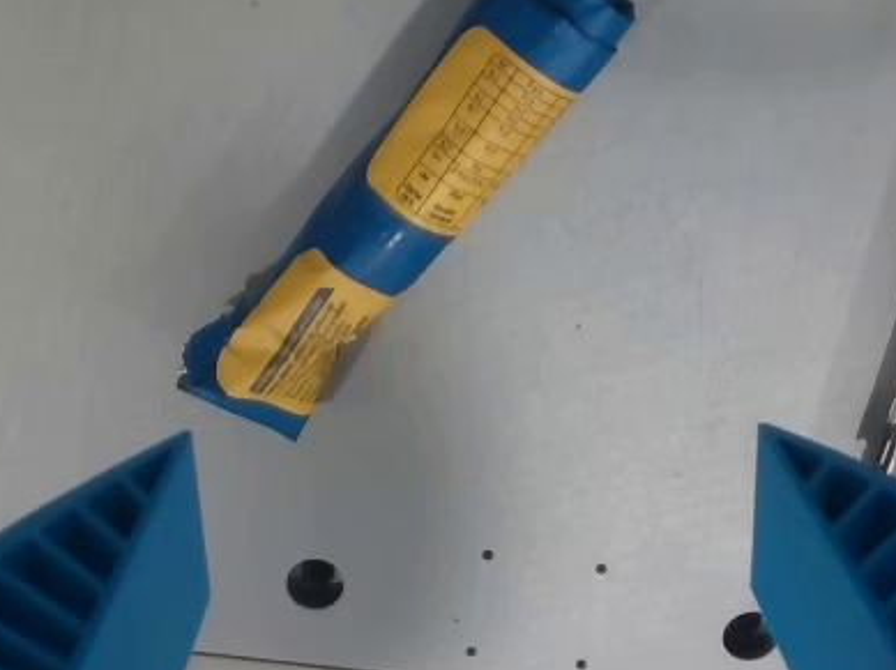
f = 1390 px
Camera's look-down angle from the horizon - 69°
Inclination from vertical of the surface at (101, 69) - 90°
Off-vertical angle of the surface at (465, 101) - 59°
